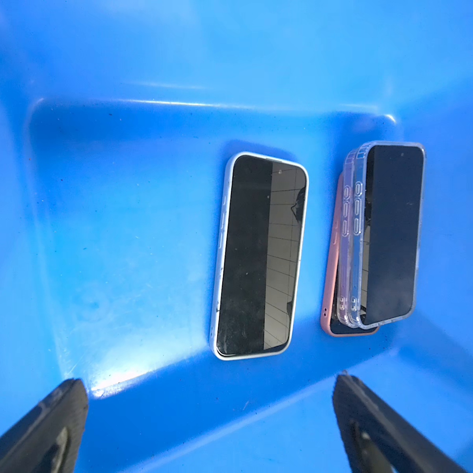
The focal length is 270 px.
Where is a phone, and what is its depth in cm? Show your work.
Position in the image: (263, 211)
Edges: (247, 357), (269, 156)
Apparent size = √((269 - 247)² + (357 - 156)²) = 202 px
Actual size ≈ 15.6 cm
Distance from the camera = focal length × actual size / apparent size = 270 × 15.6 / 202 = 20.9 cm
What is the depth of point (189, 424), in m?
0.211
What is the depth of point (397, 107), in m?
0.254
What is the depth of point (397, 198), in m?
0.234
